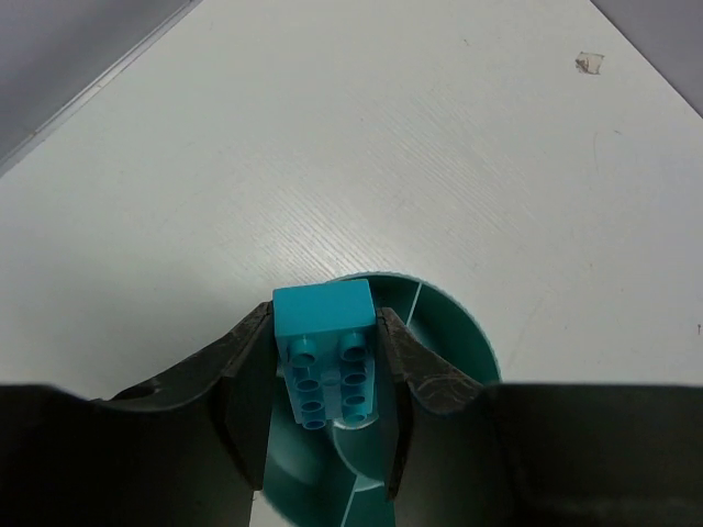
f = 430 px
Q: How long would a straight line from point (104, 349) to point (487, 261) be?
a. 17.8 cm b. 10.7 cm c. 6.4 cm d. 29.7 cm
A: d.
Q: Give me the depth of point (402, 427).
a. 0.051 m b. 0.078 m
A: b.
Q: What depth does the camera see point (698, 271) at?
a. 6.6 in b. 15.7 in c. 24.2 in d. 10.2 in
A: b.
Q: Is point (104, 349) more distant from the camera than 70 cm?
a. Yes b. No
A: b.
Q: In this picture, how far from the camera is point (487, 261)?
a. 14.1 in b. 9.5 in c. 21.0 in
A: a.
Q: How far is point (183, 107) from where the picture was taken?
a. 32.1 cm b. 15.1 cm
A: a.
